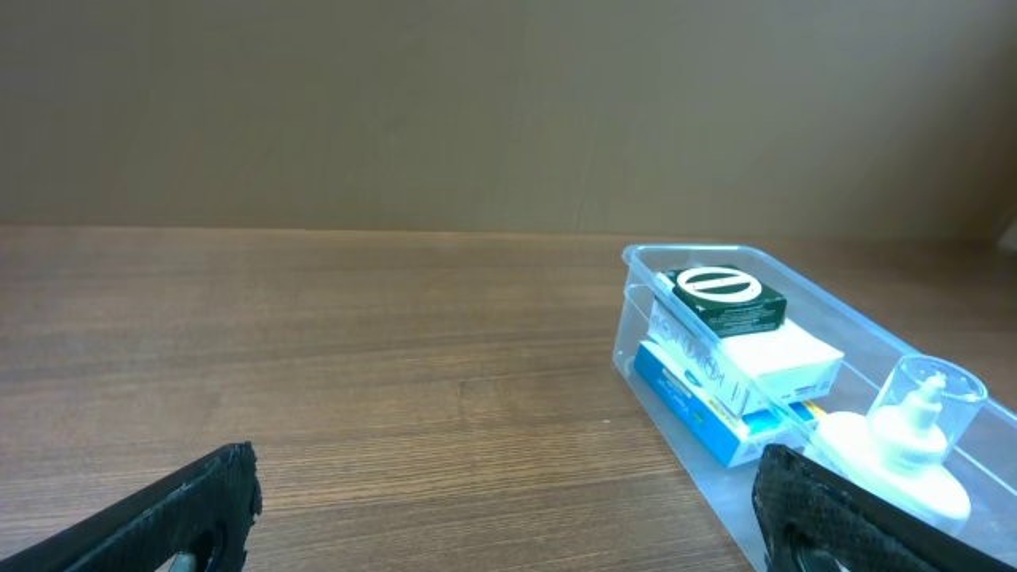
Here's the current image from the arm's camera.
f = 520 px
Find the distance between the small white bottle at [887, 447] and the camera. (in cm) 21.7 centimetres
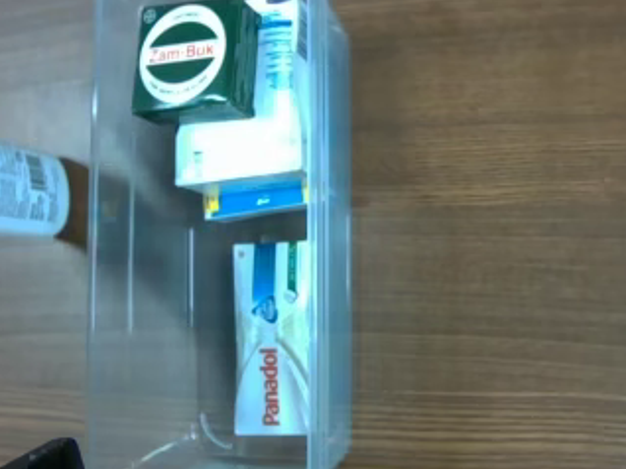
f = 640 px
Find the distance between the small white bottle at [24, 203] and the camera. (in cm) 42.1 centimetres
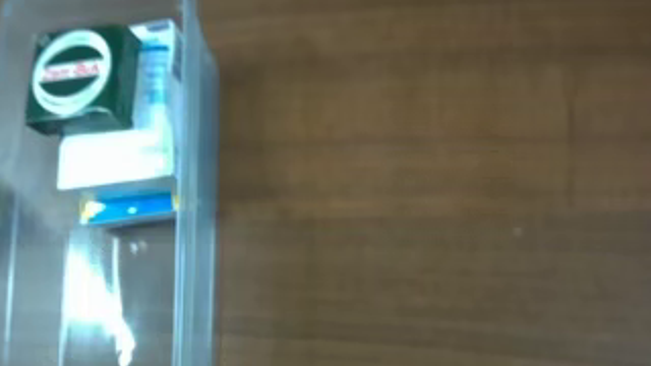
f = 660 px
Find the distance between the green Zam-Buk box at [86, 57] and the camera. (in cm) 40.3 centimetres
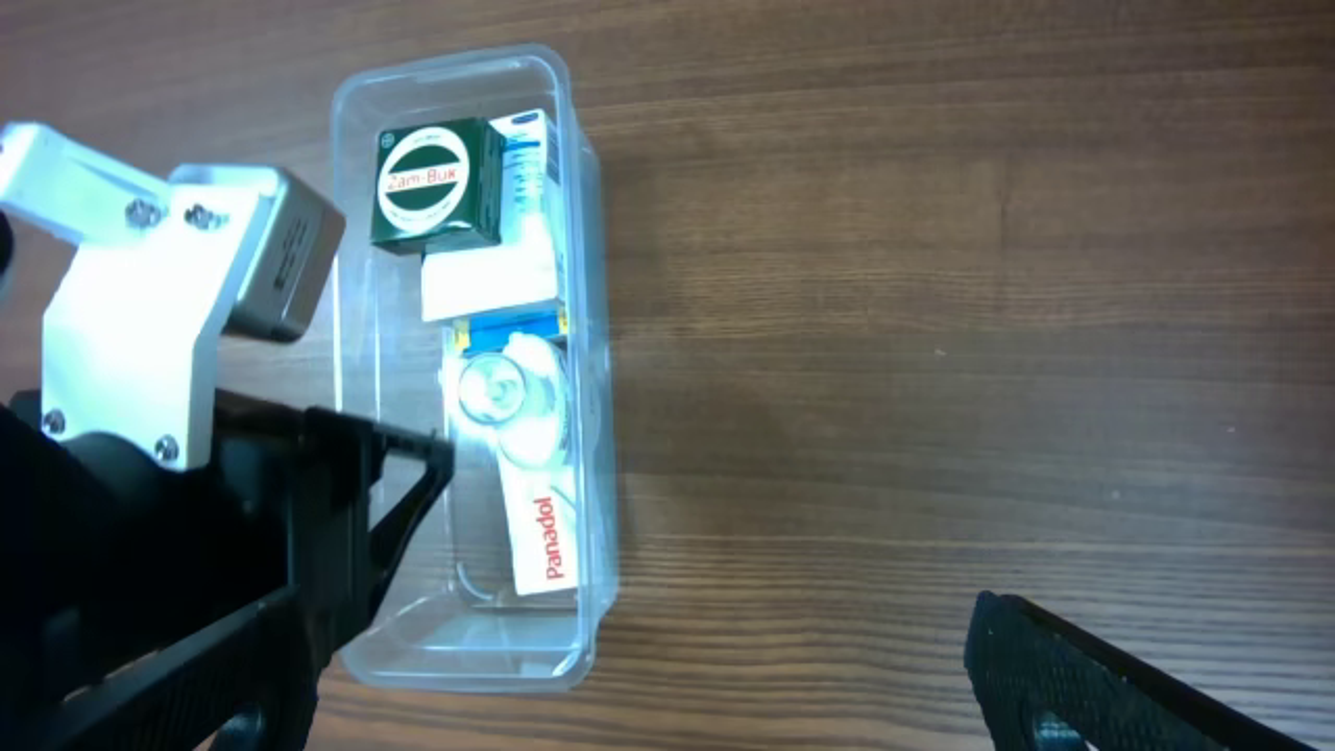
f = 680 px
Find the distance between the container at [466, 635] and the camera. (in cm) 37.9 centimetres
